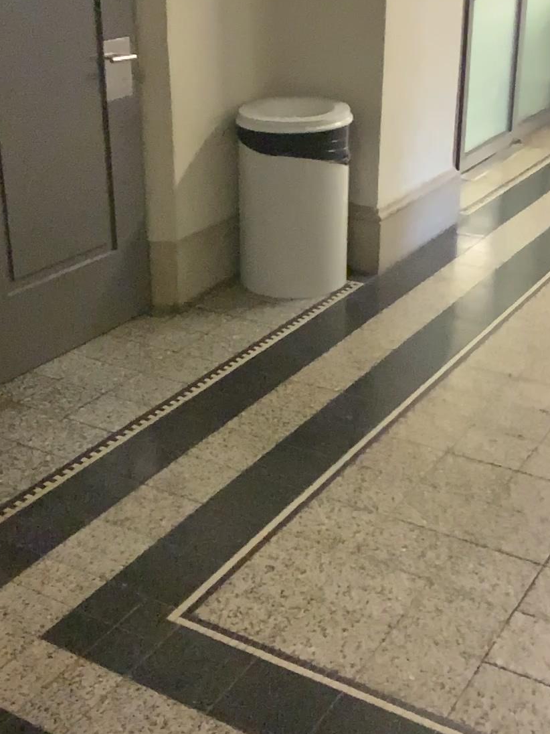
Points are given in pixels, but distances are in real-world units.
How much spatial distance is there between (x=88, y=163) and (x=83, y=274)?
1.30ft

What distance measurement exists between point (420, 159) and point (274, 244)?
100cm

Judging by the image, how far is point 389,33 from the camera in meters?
4.22

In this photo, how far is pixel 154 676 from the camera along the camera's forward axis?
7.28 ft

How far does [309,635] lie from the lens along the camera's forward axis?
235 centimetres

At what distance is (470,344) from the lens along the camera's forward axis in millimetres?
3814

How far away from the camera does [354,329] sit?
3971mm

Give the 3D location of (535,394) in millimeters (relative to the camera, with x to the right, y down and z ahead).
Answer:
(824, 86, 3437)

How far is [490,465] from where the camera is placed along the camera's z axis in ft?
9.96

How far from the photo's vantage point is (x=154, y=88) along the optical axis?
3.85 m

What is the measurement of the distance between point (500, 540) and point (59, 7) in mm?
2148

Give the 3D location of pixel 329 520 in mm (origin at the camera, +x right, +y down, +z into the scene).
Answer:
(140, 395, 2781)

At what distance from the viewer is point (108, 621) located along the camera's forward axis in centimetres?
239

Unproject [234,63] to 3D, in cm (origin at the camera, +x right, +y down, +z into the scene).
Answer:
(-16, -122, 423)

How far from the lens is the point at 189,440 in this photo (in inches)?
125
